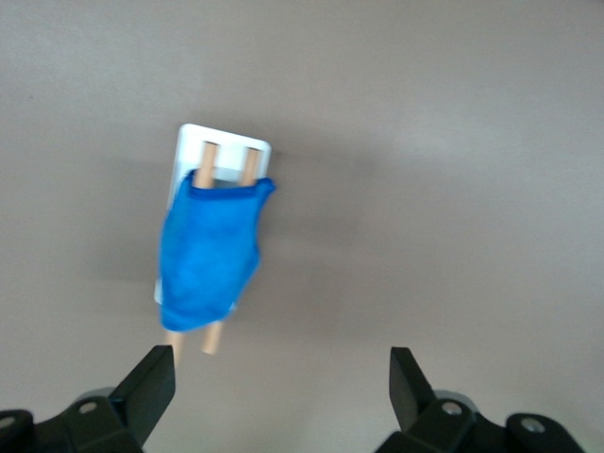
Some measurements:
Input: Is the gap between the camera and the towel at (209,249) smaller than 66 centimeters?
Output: yep
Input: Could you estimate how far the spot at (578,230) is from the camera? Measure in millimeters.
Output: 624 millimeters
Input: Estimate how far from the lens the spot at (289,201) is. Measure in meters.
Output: 0.493 meters
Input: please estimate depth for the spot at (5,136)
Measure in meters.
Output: 0.398 meters
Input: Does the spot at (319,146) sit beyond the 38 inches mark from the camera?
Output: nope
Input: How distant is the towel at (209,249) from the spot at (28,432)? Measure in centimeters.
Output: 25.9 centimeters
